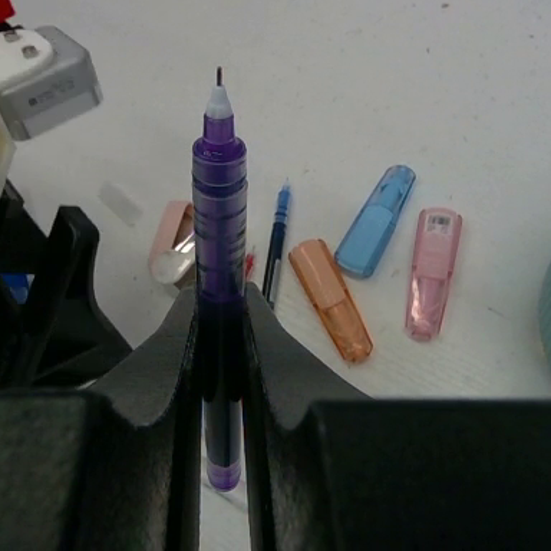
Need the pink highlighter near 439,224's length. Answer in cm.
8.6 centimeters
Estimate depth: the pink highlighter near 439,224. Answer in cm.
35.8 centimeters
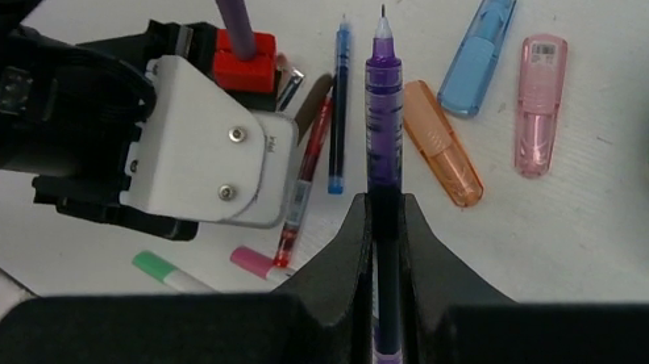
Estimate depth: the blue highlighter near 466,83. Answer in cm.
31.8 centimeters
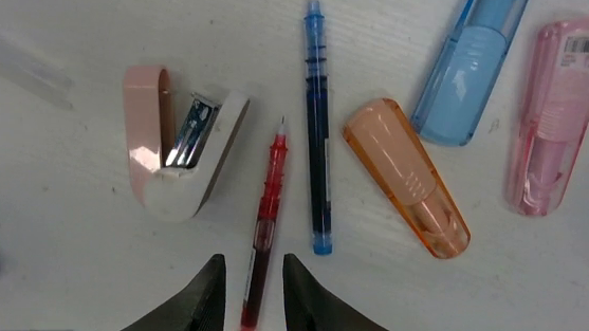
Estimate depth: the blue highlighter near 446,115. Answer in cm.
17.6 centimeters
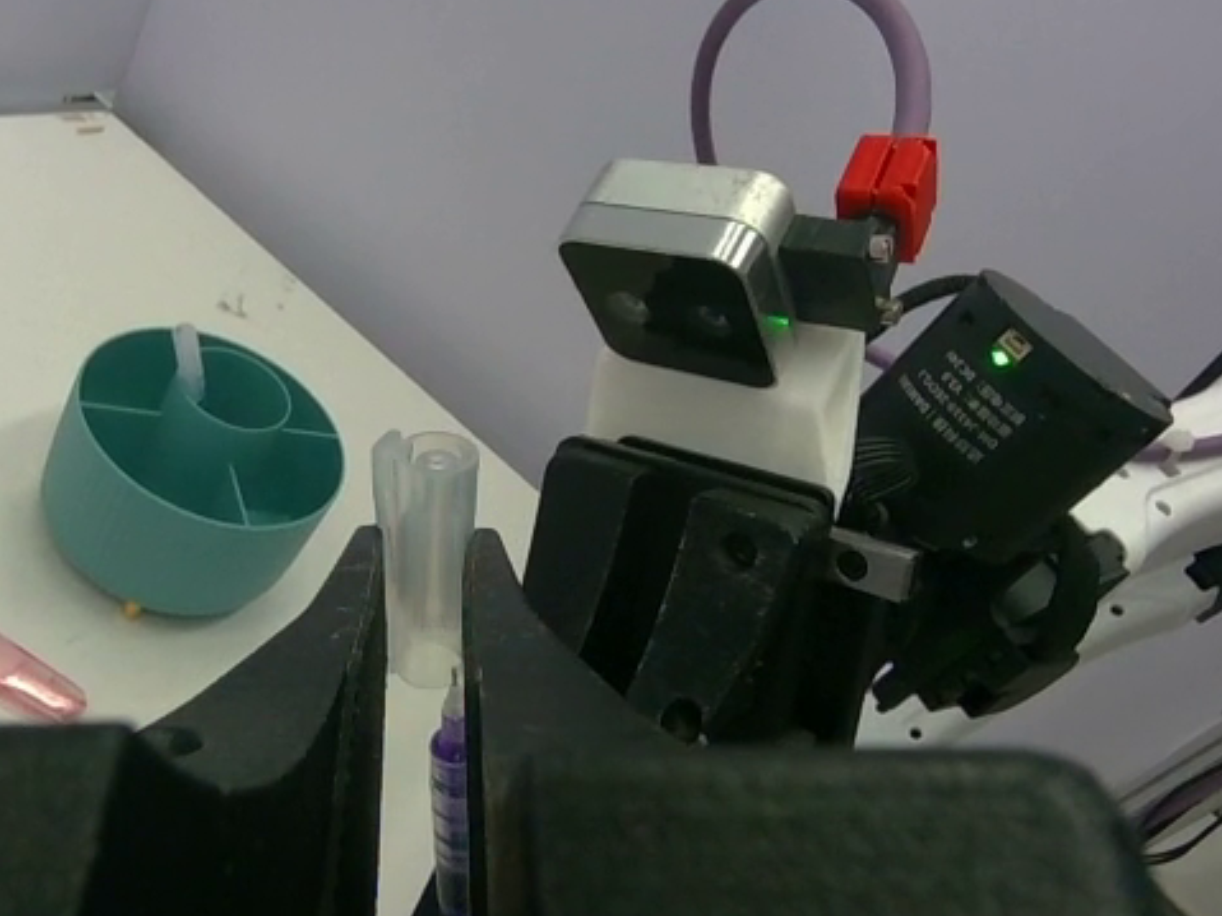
Estimate depth: the teal divided cup near 182,498. Answer in cm.
51.6 centimeters
